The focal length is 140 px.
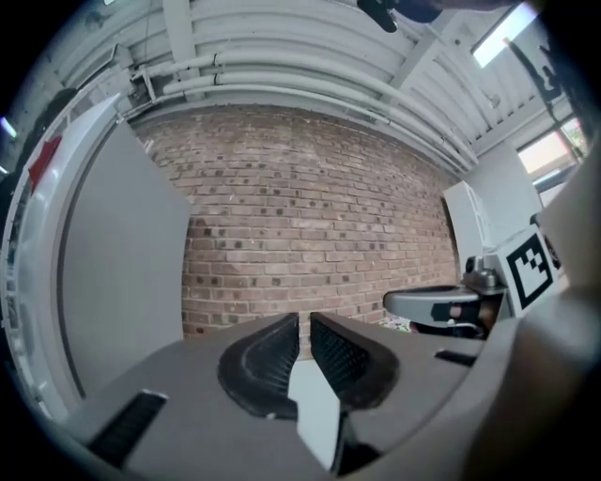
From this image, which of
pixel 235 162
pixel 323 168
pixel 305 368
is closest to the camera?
pixel 305 368

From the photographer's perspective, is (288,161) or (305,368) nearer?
(305,368)

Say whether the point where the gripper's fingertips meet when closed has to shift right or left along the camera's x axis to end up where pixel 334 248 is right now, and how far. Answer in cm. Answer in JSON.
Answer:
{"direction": "right", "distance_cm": 17.3}

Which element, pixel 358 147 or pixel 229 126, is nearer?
pixel 229 126

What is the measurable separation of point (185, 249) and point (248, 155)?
2.142ft

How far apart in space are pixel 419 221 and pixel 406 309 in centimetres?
121.3

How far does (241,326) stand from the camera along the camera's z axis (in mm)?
76

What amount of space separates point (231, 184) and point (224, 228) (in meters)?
0.26

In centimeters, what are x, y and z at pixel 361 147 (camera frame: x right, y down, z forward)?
(49.9, -77.9, 100.3)

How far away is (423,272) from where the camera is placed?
85.0 centimetres

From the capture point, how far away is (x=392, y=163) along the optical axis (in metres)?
1.04

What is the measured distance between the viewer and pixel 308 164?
0.84 metres

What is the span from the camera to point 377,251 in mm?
800

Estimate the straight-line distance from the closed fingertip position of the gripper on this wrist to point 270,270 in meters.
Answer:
0.57

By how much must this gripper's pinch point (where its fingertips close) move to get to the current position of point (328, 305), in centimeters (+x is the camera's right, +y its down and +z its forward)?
(12.8, 27.7, 56.0)

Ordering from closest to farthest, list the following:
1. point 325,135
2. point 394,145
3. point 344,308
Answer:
point 344,308 → point 325,135 → point 394,145

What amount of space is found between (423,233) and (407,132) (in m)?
1.09

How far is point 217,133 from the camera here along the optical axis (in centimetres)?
77.4

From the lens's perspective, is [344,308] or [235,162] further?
[235,162]

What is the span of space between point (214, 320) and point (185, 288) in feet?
0.68

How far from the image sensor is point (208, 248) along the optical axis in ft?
2.03

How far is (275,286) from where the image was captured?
645 millimetres

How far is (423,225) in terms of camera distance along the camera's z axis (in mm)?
954

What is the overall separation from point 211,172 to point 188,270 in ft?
1.84

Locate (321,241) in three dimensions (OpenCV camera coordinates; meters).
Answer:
(0.108, 0.008, 0.741)

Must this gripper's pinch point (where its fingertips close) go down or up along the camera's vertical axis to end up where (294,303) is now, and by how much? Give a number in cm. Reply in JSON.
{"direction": "down", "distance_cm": 25.1}

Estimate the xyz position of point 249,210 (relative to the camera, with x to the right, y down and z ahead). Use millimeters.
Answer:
(-268, -153, 702)
